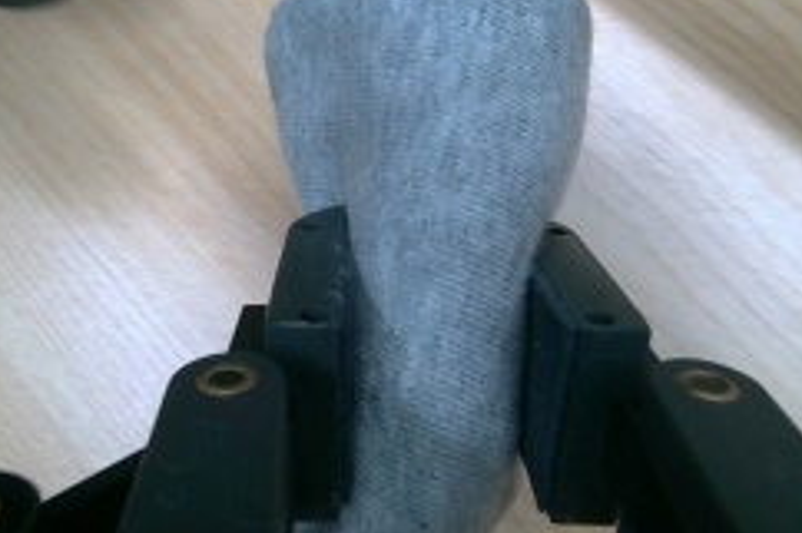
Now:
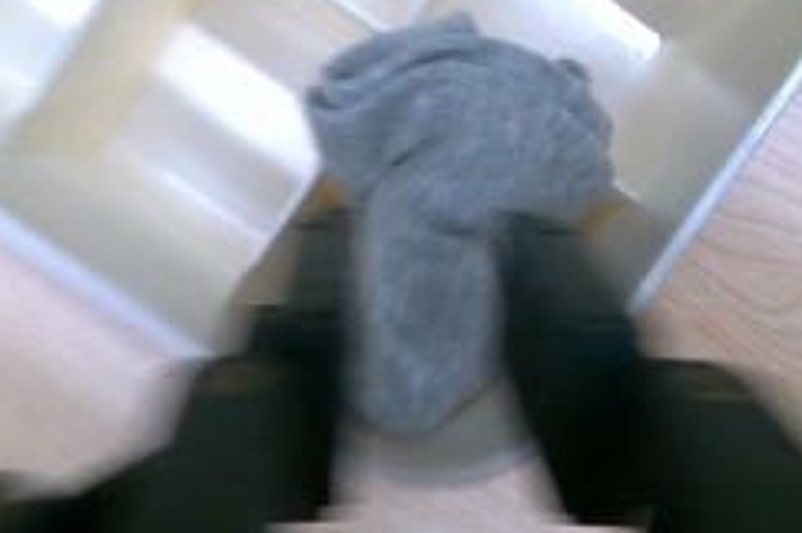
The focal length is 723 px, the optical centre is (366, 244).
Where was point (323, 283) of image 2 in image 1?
on the gripper
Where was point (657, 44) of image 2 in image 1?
out of view
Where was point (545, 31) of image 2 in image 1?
out of view
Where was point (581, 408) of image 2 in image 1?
on the gripper
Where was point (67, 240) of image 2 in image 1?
out of view
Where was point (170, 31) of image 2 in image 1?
out of view
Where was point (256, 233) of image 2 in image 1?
out of view
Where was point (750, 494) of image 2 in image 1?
on the gripper
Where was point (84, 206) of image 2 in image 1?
out of view
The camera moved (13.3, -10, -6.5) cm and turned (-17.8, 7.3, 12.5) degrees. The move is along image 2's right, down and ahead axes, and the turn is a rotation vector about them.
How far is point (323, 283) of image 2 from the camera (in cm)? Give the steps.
Same point in image 1: it moves with the camera, so can't triangulate
Depth by eye ≈ 8.3 cm
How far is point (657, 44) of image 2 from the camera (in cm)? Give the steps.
Same point in image 1: out of view, so can't triangulate
Depth by eye ≈ 18.6 cm
